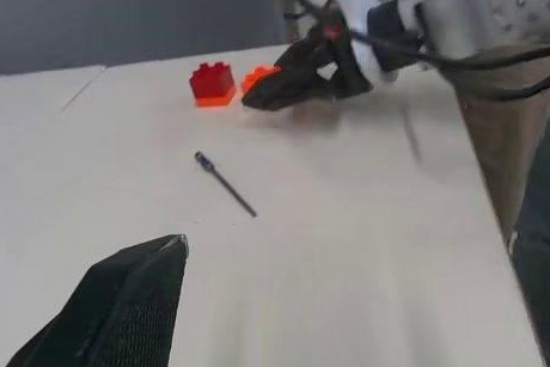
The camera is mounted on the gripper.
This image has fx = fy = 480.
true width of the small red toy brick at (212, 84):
37 millimetres
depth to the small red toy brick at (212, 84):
409 millimetres
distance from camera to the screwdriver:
337 millimetres
